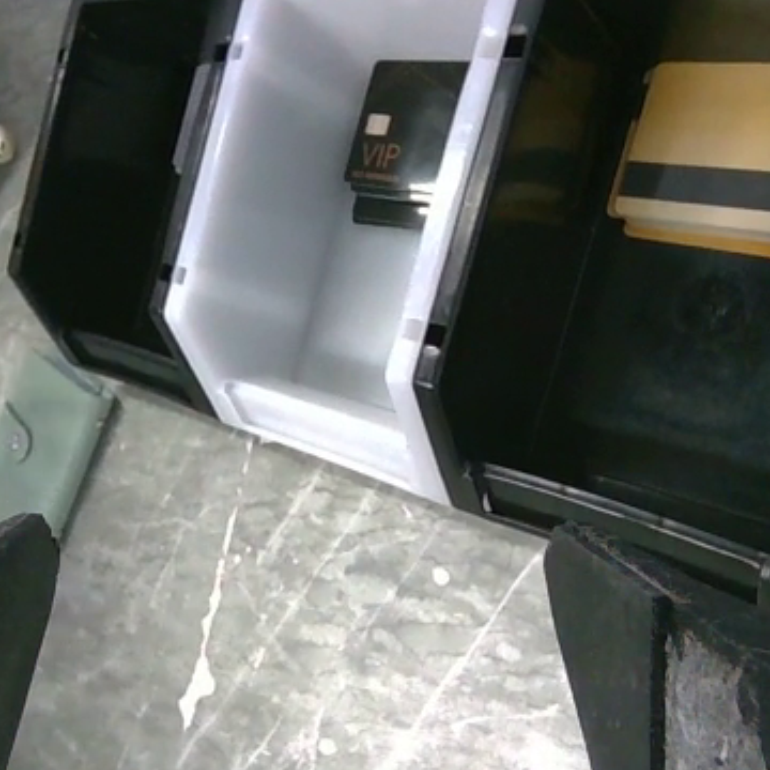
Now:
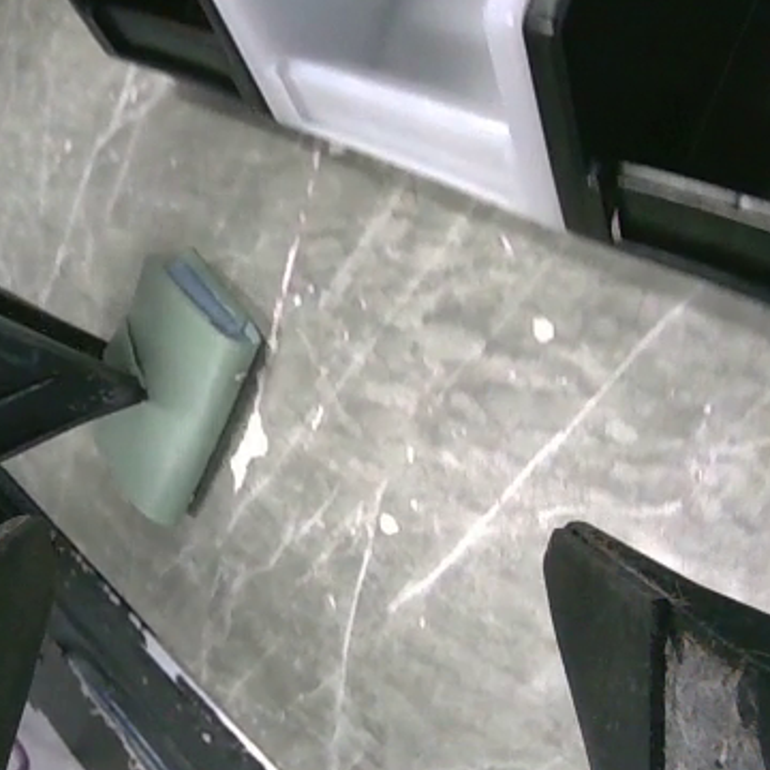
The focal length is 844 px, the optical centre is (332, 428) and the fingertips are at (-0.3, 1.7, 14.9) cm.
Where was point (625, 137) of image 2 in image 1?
[485, 448]
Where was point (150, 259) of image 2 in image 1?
[102, 526]
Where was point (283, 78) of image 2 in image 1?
[229, 394]
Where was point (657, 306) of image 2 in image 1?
[522, 556]
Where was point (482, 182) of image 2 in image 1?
[385, 471]
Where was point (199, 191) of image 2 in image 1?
[147, 469]
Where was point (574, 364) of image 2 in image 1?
[467, 602]
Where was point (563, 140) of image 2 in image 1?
[445, 449]
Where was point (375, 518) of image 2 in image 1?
[316, 742]
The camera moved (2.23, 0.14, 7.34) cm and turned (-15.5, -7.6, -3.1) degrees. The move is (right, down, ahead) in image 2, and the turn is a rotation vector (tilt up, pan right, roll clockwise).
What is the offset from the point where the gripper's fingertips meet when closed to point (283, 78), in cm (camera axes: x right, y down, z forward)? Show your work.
Match in image 1: (229, 394)
Lens distortion: small
With the camera's turn undone = (229, 394) rotated by (15.5, 7.6, 3.1) degrees = (348, 155)
Disparity in y = 155 - 78 = 77 px
Pixels from centre = 155 - 428 = -273 px
Depth = (focal length * move down - pixels from centre * move ahead) / disparity = (844 * 0.14 - (-273) * 7.34) / 77 = (118.16 - (-2003.82)) / 77 = 2121.98 / 77 = 27.6 cm
Right of the camera = (x - centre x) * depth / focal length = (283 - 332) * 27.6 / 844 = -1.6 cm
Down from the camera = (y - centre y) * depth / focal length = (78 - 428) * 27.6 / 844 = -11.4 cm
Offset = (right, down, depth) - fingertips = (-1.6, -11.4, 27.6) - (-0.3, 1.7, 14.9) = (-1.3, -13.1, 12.7) cm
Between the fingers? no
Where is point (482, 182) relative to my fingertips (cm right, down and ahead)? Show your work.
Match in image 1: (385, 471)
Lens distortion: small
With the camera's turn undone = (385, 471) rotated by (15.5, 7.6, 3.1) degrees = (506, 244)
Disparity in y = 244 - 182 = 62 px
Pixels from centre = 244 - 428 = -184 px
Depth = (focal length * move down - pixels from centre * move ahead) / disparity = (844 * 0.14 - (-184) * 7.34) / 62 = (118.16 - (-1350.56)) / 62 = 1468.72 / 62 = 23.7 cm
Right of the camera = (x - centre x) * depth / focal length = (482 - 332) * 23.7 / 844 = 4.2 cm
Down from the camera = (y - centre y) * depth / focal length = (182 - 428) * 23.7 / 844 = -6.9 cm
Offset = (right, down, depth) - fingertips = (4.2, -6.9, 23.7) - (-0.3, 1.7, 14.9) = (4.5, -8.6, 8.8) cm
Between the fingers? no
